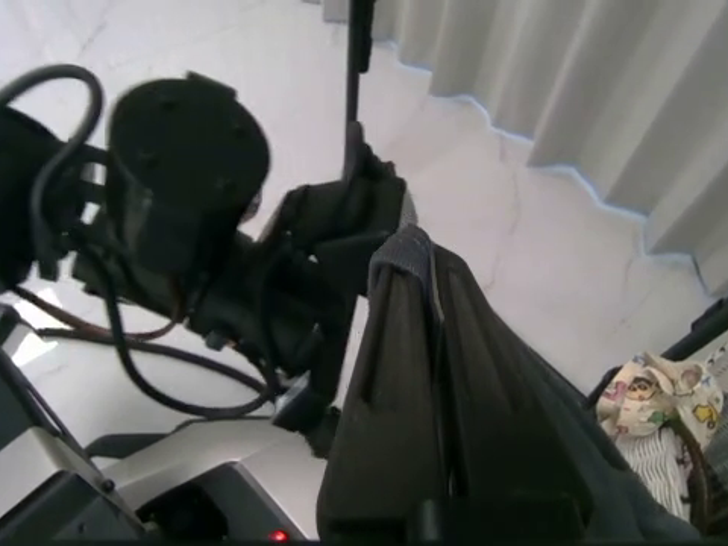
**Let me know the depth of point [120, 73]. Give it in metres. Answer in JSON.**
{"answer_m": 1.564}

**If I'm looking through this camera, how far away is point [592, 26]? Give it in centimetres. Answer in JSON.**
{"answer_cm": 114.2}

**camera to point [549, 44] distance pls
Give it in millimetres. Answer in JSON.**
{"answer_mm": 1290}

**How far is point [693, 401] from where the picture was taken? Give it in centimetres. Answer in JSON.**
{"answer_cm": 50.3}

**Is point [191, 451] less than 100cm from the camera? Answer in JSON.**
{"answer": true}

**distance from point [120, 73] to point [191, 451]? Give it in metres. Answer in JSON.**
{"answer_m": 1.335}

